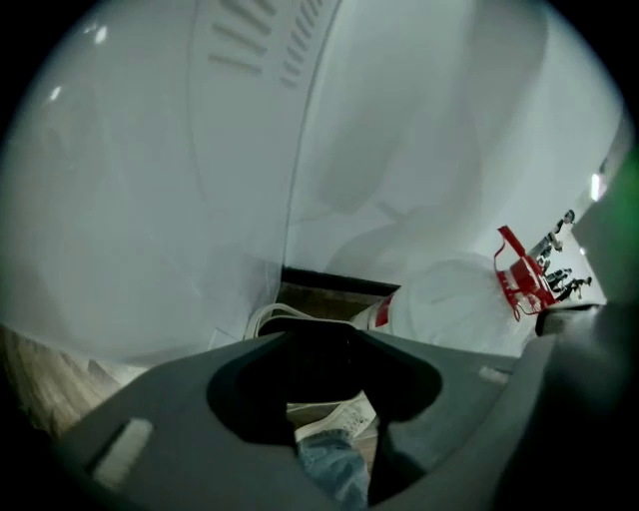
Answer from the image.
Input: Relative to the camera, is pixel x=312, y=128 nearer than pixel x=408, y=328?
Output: yes
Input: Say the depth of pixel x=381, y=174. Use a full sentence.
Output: The estimated depth of pixel x=381, y=174 from the camera is 24.4 cm.
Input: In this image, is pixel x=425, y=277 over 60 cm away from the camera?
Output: no
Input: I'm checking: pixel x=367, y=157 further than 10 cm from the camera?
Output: yes
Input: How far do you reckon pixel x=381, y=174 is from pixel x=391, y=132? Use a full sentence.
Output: In the real scene, pixel x=381, y=174 and pixel x=391, y=132 are separated by 7.5 cm, point to point.
